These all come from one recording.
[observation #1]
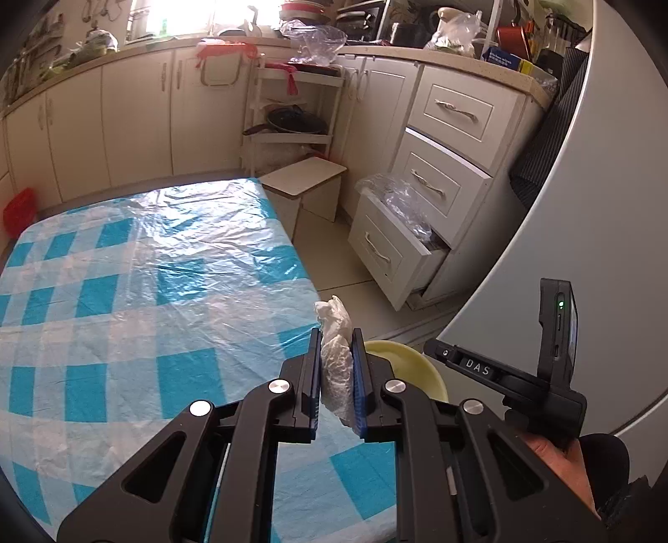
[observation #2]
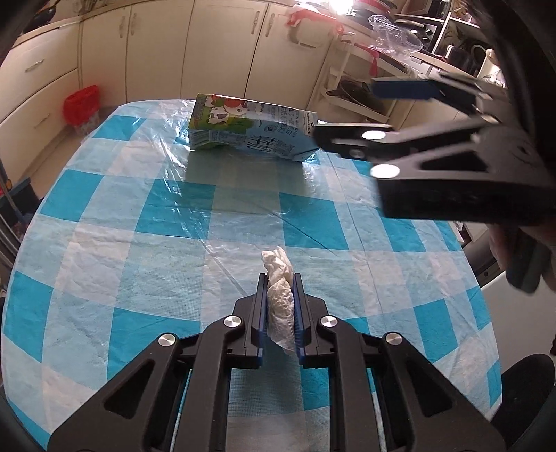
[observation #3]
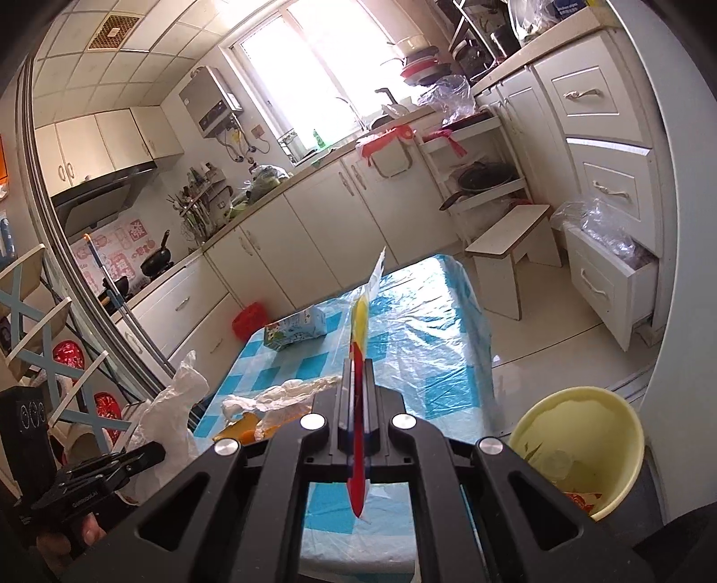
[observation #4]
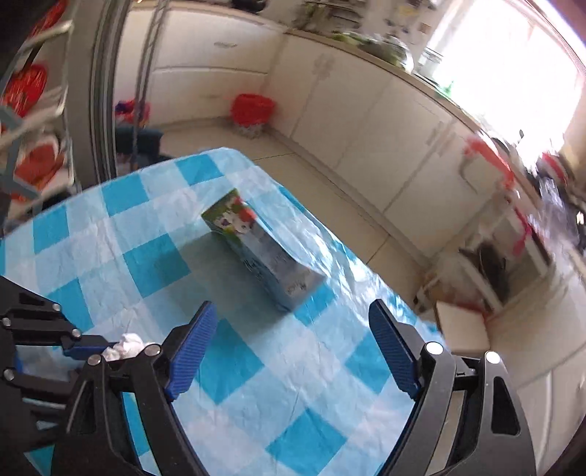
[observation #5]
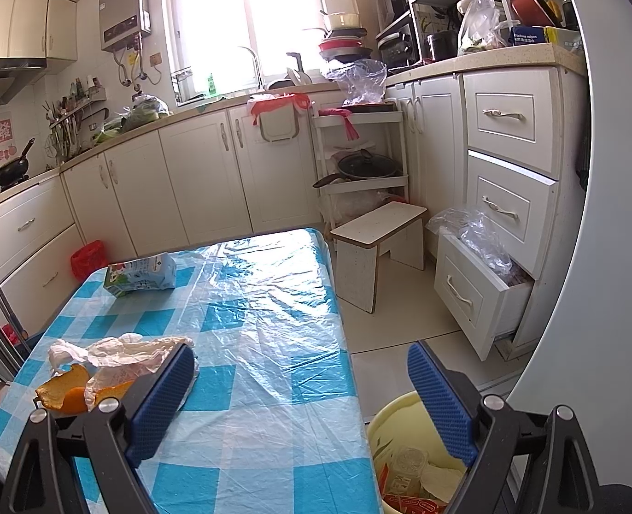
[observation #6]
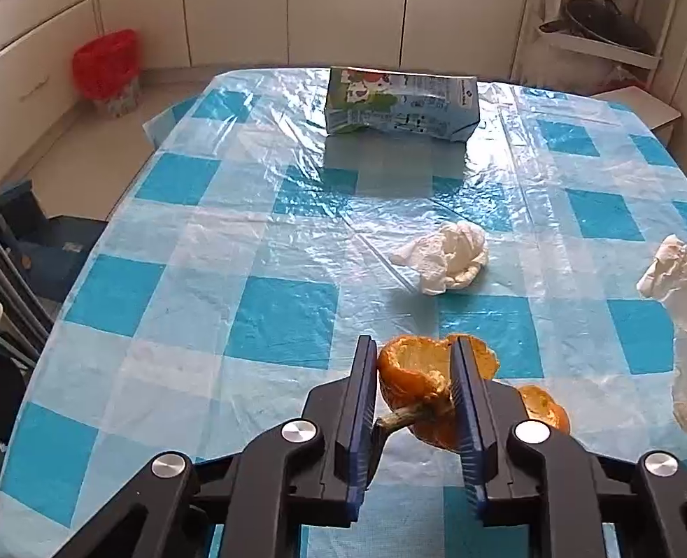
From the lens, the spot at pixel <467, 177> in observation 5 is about 703 mm away.
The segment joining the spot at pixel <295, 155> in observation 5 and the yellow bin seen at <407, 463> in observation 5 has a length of 1257 mm.
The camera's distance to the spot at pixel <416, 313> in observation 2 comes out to 142 mm.
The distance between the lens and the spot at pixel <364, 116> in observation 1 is 833 mm.
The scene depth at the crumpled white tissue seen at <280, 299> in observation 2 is 101 mm.
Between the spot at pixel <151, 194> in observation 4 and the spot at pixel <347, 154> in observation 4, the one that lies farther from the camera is the spot at pixel <347, 154> in observation 4.
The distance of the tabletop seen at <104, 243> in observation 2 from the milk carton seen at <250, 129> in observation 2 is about 151 mm.
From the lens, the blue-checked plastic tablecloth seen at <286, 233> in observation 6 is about 279 mm away.
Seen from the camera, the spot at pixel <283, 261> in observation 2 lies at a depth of 125 mm.
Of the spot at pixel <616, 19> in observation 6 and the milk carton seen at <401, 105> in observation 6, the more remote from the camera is the spot at pixel <616, 19> in observation 6.
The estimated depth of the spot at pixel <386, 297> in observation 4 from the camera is 272 mm.
